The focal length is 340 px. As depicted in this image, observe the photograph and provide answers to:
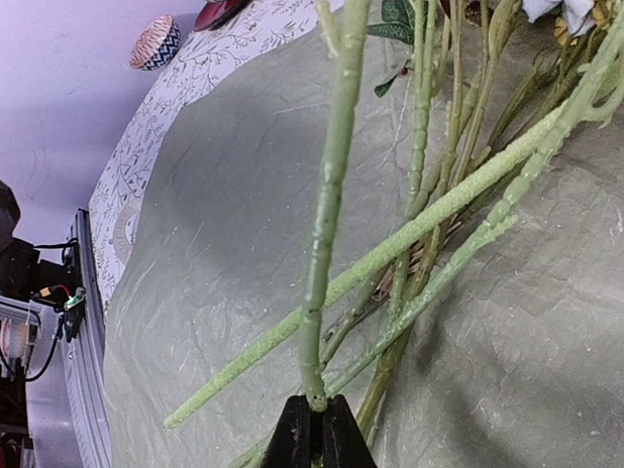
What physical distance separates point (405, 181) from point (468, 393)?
0.319ft

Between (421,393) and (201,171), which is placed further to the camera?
(201,171)

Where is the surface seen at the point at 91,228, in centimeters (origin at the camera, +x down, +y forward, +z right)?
(-0.9, 48.7, -36.4)

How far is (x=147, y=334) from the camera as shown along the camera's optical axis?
0.233 meters

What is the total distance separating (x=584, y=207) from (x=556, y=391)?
0.213ft

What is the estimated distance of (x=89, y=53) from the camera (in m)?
0.480

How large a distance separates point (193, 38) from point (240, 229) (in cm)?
44.7

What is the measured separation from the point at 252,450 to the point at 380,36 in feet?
0.831

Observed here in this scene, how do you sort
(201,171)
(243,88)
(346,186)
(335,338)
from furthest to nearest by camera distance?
1. (243,88)
2. (201,171)
3. (346,186)
4. (335,338)

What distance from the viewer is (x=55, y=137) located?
1.684ft

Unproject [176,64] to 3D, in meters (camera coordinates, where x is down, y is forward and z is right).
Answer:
(-0.277, 0.483, -0.221)

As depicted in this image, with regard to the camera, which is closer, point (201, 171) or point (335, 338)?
point (335, 338)

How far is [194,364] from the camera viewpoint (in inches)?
7.94

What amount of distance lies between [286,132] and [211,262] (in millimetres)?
98

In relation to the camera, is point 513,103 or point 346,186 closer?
point 513,103

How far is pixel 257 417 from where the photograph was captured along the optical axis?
0.164 m

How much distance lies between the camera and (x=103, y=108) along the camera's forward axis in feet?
1.797

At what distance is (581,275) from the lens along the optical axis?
8.8cm

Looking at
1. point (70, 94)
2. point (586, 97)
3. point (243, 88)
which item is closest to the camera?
point (586, 97)

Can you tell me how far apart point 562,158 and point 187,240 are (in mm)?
232

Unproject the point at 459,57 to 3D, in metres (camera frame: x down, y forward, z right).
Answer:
(-0.080, 0.133, 0.068)

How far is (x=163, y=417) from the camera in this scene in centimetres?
21.1

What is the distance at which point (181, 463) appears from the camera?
188 mm
